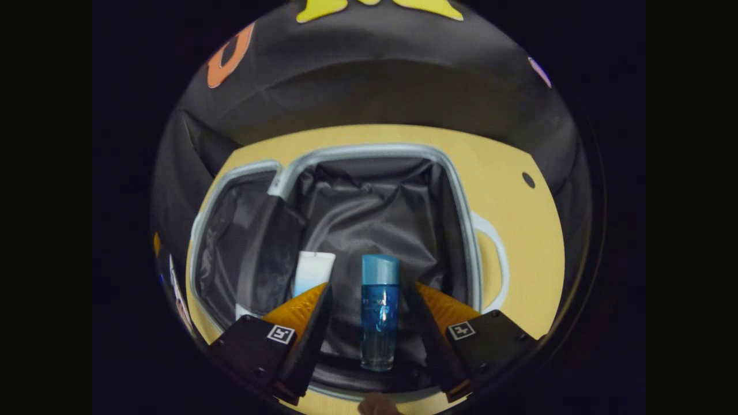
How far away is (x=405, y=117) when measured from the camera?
32.9 cm

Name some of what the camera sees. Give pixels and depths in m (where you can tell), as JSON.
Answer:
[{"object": "blue bottle", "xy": [379, 310]}, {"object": "white-and-blue tube", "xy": [312, 272], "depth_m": 0.174}, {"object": "light-blue suitcase", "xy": [369, 151], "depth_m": 0.216}]

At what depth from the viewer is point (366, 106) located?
0.319 meters

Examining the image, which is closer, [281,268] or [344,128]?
[281,268]

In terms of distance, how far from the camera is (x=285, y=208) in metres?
0.193

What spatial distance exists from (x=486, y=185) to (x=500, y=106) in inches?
8.69

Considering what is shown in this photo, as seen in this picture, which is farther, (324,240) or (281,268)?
(324,240)

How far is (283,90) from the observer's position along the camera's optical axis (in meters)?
0.282

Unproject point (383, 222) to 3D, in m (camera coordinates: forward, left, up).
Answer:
(0.218, -0.014, -0.050)

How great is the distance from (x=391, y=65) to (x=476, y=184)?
0.325 metres

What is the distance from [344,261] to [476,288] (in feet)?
0.511

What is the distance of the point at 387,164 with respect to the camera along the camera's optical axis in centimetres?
22.2

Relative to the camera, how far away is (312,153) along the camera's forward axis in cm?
22.8

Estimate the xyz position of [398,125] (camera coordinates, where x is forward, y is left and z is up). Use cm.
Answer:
(38.4, -6.4, 18.5)

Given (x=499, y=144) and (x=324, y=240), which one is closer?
(x=324, y=240)

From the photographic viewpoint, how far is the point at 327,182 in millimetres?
253

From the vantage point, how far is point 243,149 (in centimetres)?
42.7

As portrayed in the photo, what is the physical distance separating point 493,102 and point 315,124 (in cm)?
43.6
